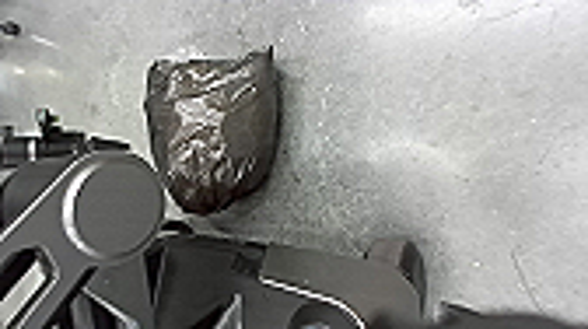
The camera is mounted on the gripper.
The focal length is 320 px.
Query: Estimate the whole trash bag at (211, 131)'s real width, not how big it looks in the image. Report lengths in centimeters.
Result: 25.0 centimeters.
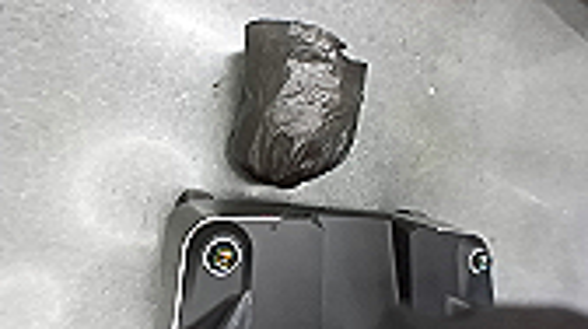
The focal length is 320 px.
Query: Estimate the trash bag at (295, 113)'s real width, not how big it looks in the image. Report lengths in centimeters.
Result: 25.1 centimeters.
